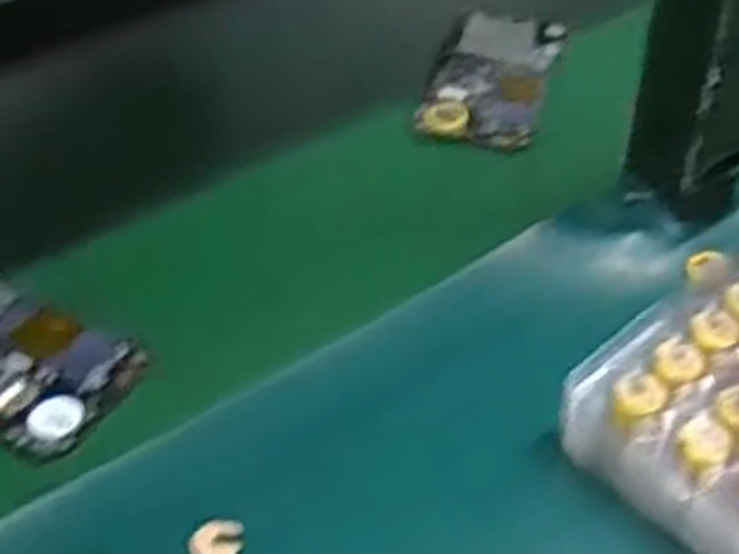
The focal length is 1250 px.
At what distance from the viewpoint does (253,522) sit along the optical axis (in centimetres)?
47.7

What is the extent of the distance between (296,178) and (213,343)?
10.4 cm

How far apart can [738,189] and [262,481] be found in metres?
0.28

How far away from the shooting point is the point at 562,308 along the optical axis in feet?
1.84

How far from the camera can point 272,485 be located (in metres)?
0.49

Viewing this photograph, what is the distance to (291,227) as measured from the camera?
716 mm

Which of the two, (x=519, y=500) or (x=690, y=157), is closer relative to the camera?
(x=519, y=500)

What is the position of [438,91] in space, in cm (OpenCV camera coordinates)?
(3.9, -10.4, 69.5)

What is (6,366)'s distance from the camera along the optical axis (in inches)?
21.38

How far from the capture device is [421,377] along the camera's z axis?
521 mm

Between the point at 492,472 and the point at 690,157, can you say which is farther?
the point at 690,157

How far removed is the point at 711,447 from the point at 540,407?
0.09 meters

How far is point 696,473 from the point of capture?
17.89 inches

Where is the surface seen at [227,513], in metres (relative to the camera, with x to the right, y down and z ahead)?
(-0.053, 0.090, 0.483)

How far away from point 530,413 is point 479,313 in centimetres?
5.1

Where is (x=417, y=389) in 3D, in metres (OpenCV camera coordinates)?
(0.020, 0.046, 0.517)

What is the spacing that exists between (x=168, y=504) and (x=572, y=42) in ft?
1.23

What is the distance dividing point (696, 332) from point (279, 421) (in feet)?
0.56

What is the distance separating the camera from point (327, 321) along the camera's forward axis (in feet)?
2.40

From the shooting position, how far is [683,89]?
0.55 meters
